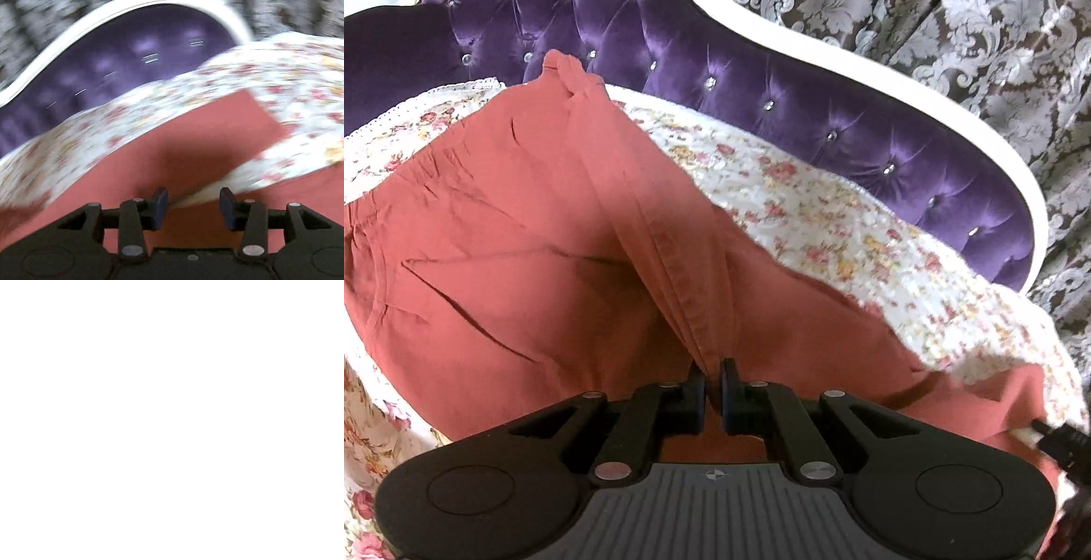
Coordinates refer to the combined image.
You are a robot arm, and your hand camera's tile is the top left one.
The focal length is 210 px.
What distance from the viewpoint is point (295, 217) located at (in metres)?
0.070

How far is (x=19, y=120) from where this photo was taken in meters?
0.418

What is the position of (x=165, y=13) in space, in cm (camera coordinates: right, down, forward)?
(-1.9, -25.4, 36.2)

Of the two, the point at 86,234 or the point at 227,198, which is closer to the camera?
the point at 86,234

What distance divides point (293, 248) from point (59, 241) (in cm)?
7.6

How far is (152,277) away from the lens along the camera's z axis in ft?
0.151

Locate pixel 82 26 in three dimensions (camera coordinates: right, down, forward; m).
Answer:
(-0.192, -0.231, 0.353)

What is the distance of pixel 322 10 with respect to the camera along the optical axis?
338 mm

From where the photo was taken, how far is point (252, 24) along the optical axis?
1.359 feet

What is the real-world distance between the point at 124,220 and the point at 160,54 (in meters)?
0.382

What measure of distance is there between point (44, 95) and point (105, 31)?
0.667ft

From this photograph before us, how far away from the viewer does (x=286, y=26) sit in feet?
1.346

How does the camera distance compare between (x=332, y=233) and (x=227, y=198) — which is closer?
(x=332, y=233)

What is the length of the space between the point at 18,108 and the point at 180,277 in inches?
21.30

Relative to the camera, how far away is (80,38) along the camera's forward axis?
36.2cm

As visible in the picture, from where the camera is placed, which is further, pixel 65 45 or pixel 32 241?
pixel 65 45

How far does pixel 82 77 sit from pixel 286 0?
512 mm

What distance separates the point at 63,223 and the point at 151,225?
0.040 metres

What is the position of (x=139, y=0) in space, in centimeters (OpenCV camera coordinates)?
(-7.3, -28.2, 34.7)

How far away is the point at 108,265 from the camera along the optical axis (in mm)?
48

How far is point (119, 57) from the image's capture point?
15.38 inches

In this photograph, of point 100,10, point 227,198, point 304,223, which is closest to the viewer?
point 304,223

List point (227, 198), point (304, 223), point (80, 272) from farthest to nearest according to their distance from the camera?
point (227, 198)
point (304, 223)
point (80, 272)
